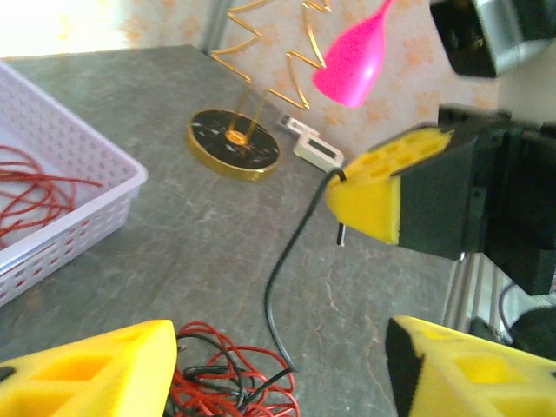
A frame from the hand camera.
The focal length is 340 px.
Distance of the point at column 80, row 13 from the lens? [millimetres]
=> about 533 millimetres
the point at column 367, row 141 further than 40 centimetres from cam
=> yes
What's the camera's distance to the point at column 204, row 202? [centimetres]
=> about 44.8 centimetres
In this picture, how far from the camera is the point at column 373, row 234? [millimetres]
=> about 168 millimetres
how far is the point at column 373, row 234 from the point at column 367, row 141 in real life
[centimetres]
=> about 58.6 centimetres
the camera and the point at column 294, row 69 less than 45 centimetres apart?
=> no
